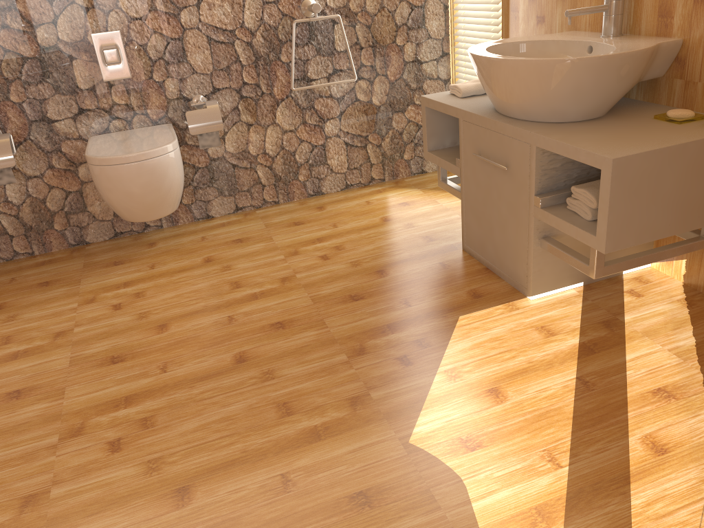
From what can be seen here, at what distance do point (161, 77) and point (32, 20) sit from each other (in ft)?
1.77

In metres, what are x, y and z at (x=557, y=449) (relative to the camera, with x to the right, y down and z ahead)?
(0.49, 0.44, 1.44)

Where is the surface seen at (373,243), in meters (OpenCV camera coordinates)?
(0.09, -0.09, 2.62)

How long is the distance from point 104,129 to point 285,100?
85 centimetres

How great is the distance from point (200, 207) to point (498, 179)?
62.4 inches

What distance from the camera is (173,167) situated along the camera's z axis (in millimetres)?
2495

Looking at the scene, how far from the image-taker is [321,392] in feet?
5.65

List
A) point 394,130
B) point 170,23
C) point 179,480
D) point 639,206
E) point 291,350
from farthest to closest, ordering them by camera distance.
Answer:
point 394,130, point 170,23, point 291,350, point 639,206, point 179,480

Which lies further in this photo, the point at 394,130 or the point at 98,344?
the point at 394,130

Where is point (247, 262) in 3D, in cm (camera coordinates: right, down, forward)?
(-44, -1, 258)

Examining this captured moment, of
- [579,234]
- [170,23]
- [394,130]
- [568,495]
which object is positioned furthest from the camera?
[394,130]

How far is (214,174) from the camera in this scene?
300 cm

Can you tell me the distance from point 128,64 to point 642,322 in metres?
2.30

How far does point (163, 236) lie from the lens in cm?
296

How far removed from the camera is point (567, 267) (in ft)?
6.76

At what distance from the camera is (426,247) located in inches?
99.5

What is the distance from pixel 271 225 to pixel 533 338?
1.49 metres

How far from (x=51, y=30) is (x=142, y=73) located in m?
0.39

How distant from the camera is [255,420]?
1644mm

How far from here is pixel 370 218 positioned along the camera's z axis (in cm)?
289

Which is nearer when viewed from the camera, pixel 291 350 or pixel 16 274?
pixel 291 350

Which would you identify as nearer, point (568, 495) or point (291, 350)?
point (568, 495)

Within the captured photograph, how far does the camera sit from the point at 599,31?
85.1 inches
